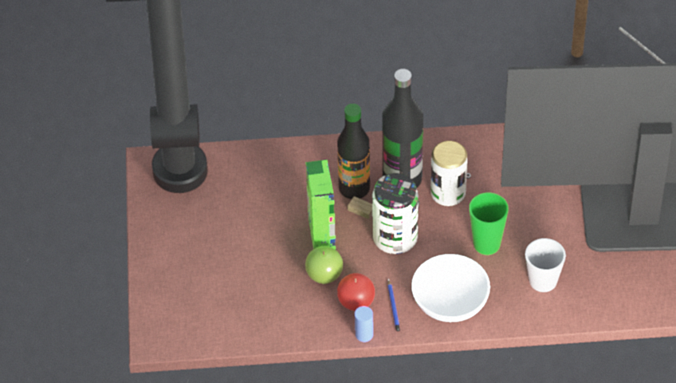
point <418, 51> vs the pen near <393, 306> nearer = The pen near <393, 306>.
the bottle near <402, 132> range from camera = 4.19 metres.
camera-to-jar near <394, 213> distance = 4.14 metres.
point <668, 9> distance to camera = 5.47 metres.
the cup near <544, 263> z-depth = 4.20 metres.
